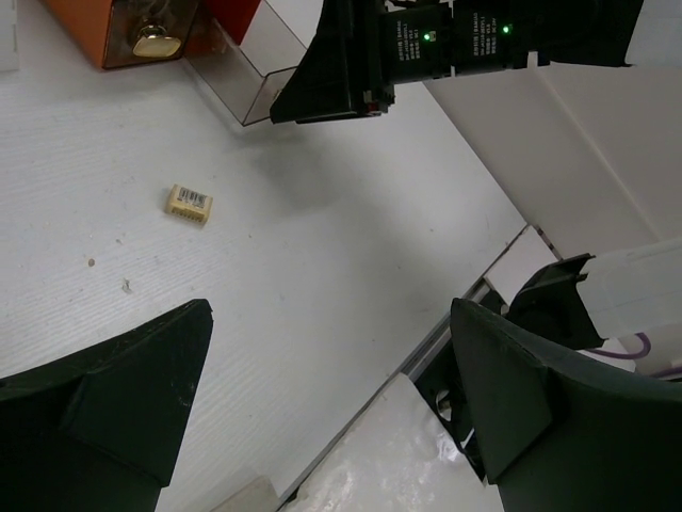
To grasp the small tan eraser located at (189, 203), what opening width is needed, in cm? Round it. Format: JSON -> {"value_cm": 2}
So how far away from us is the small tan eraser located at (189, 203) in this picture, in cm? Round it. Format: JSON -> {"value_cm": 33}
